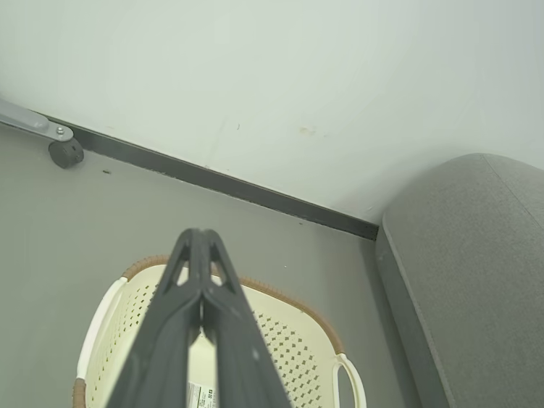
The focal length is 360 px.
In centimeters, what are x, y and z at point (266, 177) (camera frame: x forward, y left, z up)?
(81.7, 1.2, 5.8)

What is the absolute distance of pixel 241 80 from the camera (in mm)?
662

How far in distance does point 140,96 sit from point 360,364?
2.149 feet

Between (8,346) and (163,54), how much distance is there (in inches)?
21.08

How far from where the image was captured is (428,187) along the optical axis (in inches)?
29.23

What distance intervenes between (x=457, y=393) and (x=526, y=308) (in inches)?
5.91

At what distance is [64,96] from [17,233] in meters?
0.301

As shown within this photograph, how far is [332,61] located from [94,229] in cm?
51.8

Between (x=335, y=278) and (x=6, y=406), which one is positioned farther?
(x=335, y=278)

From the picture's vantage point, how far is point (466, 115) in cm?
73.9

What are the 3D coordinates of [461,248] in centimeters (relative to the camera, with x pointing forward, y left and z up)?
(62.3, -29.9, -7.4)

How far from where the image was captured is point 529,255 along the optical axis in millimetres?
542

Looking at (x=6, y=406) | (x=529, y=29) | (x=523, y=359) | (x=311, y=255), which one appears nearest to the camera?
(x=6, y=406)

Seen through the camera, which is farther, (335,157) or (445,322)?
(335,157)

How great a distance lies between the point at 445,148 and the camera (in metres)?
0.786

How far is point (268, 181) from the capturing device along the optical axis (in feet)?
2.709

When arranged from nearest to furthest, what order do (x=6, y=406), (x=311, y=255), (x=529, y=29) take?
(x=6, y=406) → (x=529, y=29) → (x=311, y=255)

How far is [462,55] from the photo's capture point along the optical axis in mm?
664

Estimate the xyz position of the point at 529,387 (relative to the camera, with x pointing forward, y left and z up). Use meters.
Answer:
(0.461, -0.310, -0.222)

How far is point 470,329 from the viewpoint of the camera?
553mm

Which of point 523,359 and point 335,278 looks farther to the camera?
point 335,278

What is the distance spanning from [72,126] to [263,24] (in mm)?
434

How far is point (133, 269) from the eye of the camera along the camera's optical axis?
401 millimetres
